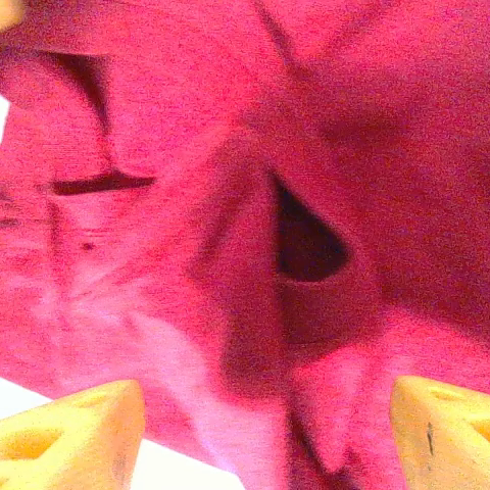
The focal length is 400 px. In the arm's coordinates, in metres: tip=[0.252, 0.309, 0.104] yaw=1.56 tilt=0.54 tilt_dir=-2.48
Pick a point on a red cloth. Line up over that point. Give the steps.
Red cloth: at (417, 196)
Going straight down, the gripper lands at: (328, 327)
Gap right in the picture ~ 0.034 m
Gap up in the picture ~ 0.050 m
Picture right, in the arm's axes = (cos(yaw), sin(yaw)) = (cos(1.56), sin(1.56)) = (0.011, 1.000)
Picture up, in the arm's axes = (-sin(yaw), cos(yaw)) = (-1.000, 0.011)
Move = gap right * picture right + gap up * picture up = 0.034 * (0.011, 1.000) + 0.050 * (-1.000, 0.011) = (-0.050, 0.035) m
New position = tip + move = (0.252, 0.309) + (-0.050, 0.035) = (0.202, 0.344) m
Length of the move = sqrt((-0.050)**2 + 0.035**2) = 0.061 m
Lined up before the move (within 0.02 m)? 0.061 >= 0.02, so no
